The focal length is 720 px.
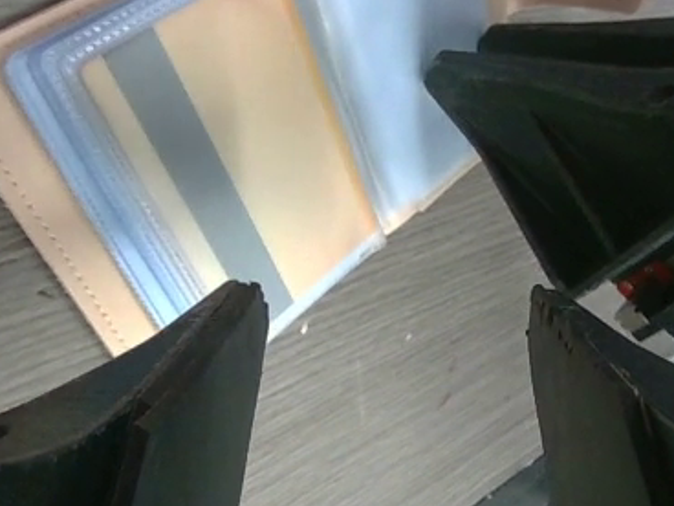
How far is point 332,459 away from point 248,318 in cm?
13.3

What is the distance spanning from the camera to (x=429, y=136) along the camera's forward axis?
0.735ft

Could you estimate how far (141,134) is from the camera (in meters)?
0.167

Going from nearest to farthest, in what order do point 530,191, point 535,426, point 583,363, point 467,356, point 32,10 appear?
point 583,363 < point 32,10 < point 530,191 < point 467,356 < point 535,426

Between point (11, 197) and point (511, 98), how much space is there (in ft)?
0.405

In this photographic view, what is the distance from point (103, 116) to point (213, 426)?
7.8cm

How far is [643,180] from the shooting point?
0.170m

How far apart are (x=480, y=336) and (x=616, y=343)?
18.5cm

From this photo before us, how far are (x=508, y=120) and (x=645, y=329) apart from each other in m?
0.067

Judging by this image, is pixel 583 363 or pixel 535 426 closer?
pixel 583 363

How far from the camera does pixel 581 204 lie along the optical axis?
18.1 cm

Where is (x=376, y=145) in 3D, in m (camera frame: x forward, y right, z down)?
(0.210, 0.012, -0.031)

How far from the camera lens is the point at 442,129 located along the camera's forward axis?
0.227 metres

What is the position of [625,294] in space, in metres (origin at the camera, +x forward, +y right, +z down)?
(0.190, 0.079, 0.011)

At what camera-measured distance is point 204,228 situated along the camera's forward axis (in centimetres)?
18.5

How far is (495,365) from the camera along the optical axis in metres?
0.304

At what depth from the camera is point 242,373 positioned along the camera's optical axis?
0.439ft

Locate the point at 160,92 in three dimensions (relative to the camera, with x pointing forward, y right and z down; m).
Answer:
(0.164, -0.039, -0.036)

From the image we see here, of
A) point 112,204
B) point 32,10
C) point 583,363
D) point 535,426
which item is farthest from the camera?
point 535,426

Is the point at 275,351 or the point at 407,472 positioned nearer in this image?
the point at 275,351

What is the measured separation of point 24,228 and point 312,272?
0.076m

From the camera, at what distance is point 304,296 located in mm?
208

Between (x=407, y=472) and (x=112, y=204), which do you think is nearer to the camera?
(x=112, y=204)
